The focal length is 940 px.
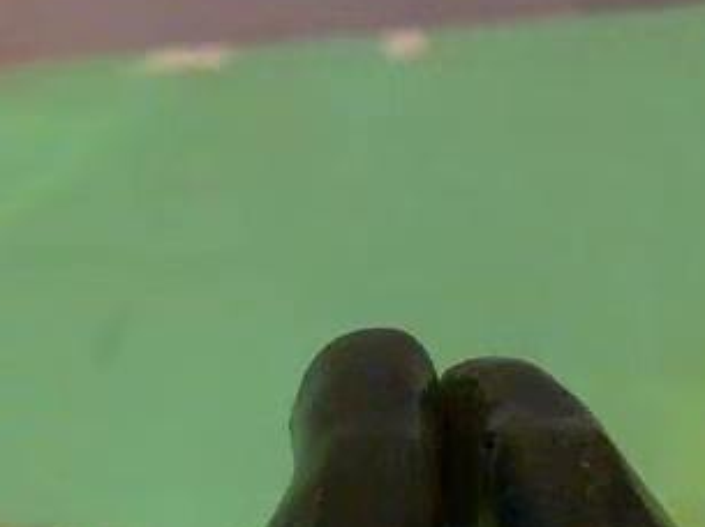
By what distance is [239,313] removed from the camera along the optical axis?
10.64 inches

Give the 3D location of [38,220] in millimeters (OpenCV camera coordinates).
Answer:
(-117, -15, 349)

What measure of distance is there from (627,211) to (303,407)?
22.2 centimetres

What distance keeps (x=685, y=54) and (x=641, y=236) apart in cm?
15.2

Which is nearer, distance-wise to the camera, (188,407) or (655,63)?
(188,407)

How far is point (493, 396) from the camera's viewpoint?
0.083m

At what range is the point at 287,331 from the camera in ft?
0.848

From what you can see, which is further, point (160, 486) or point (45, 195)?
point (45, 195)

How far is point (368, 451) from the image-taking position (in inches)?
2.86

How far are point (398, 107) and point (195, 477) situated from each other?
0.714 feet

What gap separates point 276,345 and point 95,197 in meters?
0.138

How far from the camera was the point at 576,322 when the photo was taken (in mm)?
244

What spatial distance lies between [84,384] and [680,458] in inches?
6.03

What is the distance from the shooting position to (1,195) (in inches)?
14.73

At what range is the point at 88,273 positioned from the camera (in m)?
0.305

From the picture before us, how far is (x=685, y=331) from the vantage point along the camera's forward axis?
233mm

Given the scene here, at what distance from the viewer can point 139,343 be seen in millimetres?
265

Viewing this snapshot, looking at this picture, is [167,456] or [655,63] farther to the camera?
[655,63]

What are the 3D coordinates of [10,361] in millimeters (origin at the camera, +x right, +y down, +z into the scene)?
(-98, 28, 267)

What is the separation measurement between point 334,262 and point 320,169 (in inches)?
2.76

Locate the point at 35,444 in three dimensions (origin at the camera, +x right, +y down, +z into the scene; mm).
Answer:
(-79, 45, 231)
